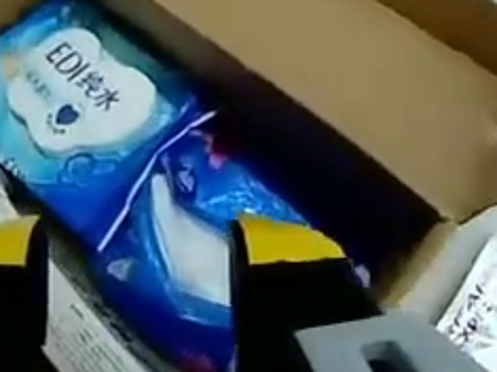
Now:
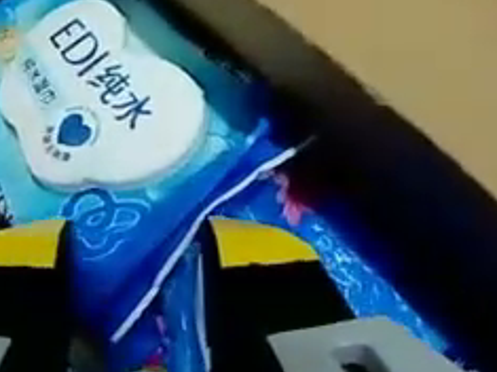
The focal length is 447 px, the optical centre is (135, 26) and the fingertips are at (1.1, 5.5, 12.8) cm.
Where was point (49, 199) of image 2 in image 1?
[49, 164]
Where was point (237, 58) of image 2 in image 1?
[177, 62]
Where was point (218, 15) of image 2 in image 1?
[168, 39]
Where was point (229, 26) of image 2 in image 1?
[175, 45]
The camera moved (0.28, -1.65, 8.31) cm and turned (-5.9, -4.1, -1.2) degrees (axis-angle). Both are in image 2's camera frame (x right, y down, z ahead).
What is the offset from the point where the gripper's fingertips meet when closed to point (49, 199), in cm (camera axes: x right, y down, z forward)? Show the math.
Same point in image 1: (49, 164)
Lens distortion: large, but it mostly cancels out here
Without the rotation = (49, 164) rotated by (5.9, 4.1, 1.2) degrees = (81, 112)
Shift in y = 112 - 199 = -87 px
Pixels from centre = 112 - 26 = 86 px
Depth = (focal length * move down - pixels from centre * move ahead) / shift = (447 * (-1.65) - 86 * 8.31) / (-87) = (-737.55 - 714.66) / (-87) = -1452.21 / (-87) = 16.7 cm
Right of the camera: about -3.4 cm
Down from the camera: about 6.9 cm
From the fingertips = (right, down, depth) - fingertips = (-3.4, 6.9, 16.7) - (1.1, 5.5, 12.8) = (-4.5, 1.4, 3.9) cm
Would closing now pinch that exact spot? no
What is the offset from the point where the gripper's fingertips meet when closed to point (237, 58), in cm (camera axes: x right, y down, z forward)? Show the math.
Same point in image 1: (177, 62)
Lens distortion: small
Without the rotation = (177, 62) rotated by (5.9, 4.1, 1.2) degrees = (209, 17)
Shift in y = 17 - 58 = -41 px
Pixels from centre = 17 - 26 = -9 px
Depth = (focal length * move down - pixels from centre * move ahead) / shift = (447 * (-1.65) - (-9) * 8.31) / (-41) = (-737.55 - (-74.79)) / (-41) = -662.76 / (-41) = 16.2 cm
Right of the camera = (x - centre x) * depth / focal length = (237 - 135) * 16.2 / 447 = 3.7 cm
Down from the camera = (y - centre y) * depth / focal length = (58 - 26) * 16.2 / 447 = 1.2 cm
From the fingertips = (right, down, depth) - fingertips = (3.7, 1.2, 16.2) - (1.1, 5.5, 12.8) = (2.6, -4.3, 3.4) cm
Would closing now pinch that exact spot? no
